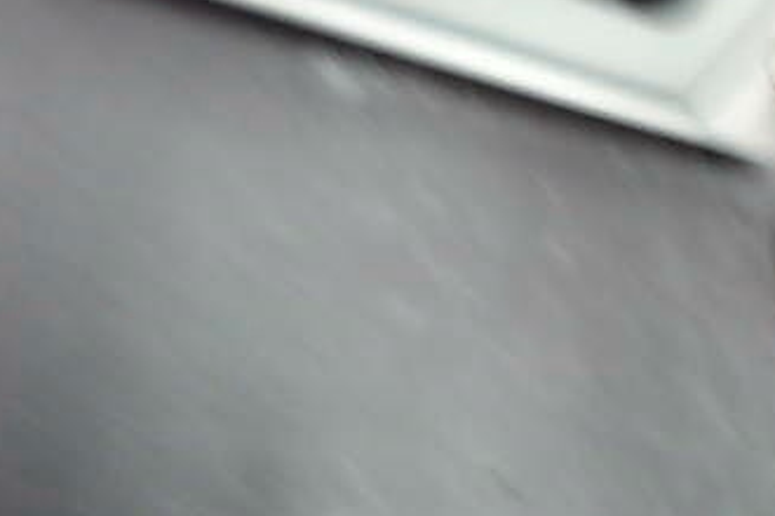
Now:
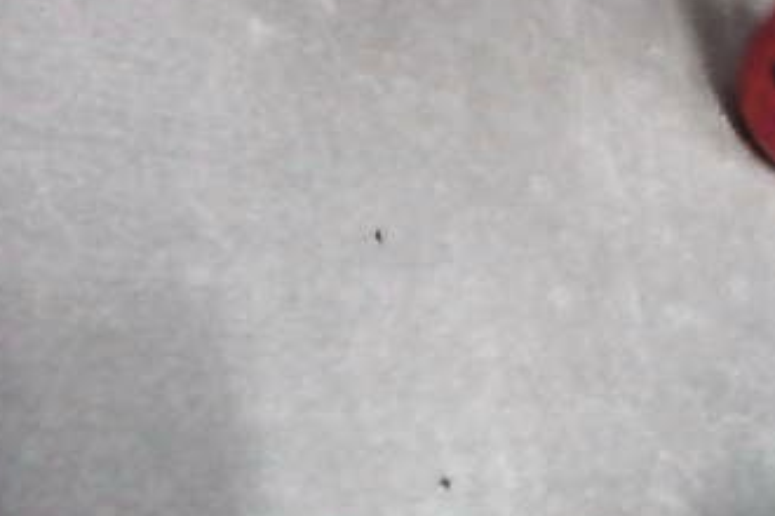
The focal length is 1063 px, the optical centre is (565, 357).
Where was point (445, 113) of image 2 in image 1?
[563, 370]
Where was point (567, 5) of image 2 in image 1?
[671, 269]
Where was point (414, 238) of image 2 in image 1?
[536, 480]
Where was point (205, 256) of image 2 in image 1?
[360, 504]
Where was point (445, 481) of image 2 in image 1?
out of view
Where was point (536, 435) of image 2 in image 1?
out of view
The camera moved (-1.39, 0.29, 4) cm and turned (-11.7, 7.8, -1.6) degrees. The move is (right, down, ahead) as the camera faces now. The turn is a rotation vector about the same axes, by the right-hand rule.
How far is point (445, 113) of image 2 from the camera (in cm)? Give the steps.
Match in image 1: (563, 370)
Lens distortion: small
Without the rotation = (563, 370) rotated by (11.7, -7.8, 1.6) degrees = (418, 147)
Shift in y = 147 - 113 = 34 px
Pixels from centre = 147 - 357 = -210 px
Depth = (focal length * move down - pixels from centre * move ahead) / shift = (1063 * 0.29 - (-210) * 4) / 34 = (308.27 - (-840)) / 34 = 1148.27 / 34 = 33.8 cm
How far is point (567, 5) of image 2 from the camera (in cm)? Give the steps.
Match in image 1: (671, 269)
Lens distortion: small
Without the rotation = (671, 269) rotated by (11.7, -7.8, 1.6) degrees = (532, 45)
Shift in y = 45 - 5 = 40 px
Pixels from centre = 45 - 357 = -312 px
Depth = (focal length * move down - pixels from centre * move ahead) / shift = (1063 * 0.29 - (-312) * 4) / 40 = (308.27 - (-1248)) / 40 = 1556.27 / 40 = 38.9 cm
